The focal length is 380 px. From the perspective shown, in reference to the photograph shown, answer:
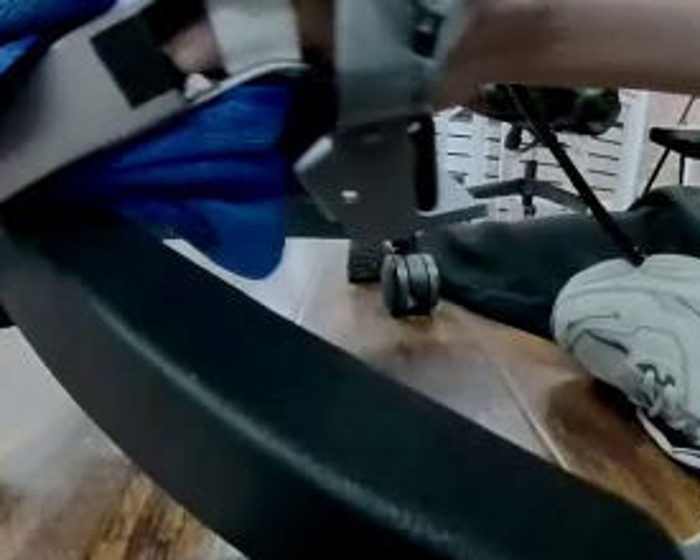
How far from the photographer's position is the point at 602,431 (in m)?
0.19

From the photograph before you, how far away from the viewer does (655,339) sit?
166 mm

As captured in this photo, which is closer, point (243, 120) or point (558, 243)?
point (243, 120)

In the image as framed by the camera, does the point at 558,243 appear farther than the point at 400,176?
Yes

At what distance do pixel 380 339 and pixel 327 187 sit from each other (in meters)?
0.23

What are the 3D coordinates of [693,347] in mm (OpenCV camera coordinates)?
(178, 30, 146)

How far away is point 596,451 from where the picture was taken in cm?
17.2

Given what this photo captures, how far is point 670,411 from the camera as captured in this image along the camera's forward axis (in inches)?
5.96

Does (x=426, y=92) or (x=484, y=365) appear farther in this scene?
(x=484, y=365)

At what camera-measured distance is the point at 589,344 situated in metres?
0.21

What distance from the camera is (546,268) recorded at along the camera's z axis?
37.3 centimetres

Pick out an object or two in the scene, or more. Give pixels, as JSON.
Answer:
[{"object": "chair leg", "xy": [309, 454]}]

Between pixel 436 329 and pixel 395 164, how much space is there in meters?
0.26

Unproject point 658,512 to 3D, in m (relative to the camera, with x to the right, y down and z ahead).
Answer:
(0.140, 0.110, 0.119)

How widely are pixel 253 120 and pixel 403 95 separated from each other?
0.04 metres

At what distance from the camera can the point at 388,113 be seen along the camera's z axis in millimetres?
106

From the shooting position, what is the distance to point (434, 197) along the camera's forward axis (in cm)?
15.6

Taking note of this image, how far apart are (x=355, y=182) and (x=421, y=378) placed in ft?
0.60
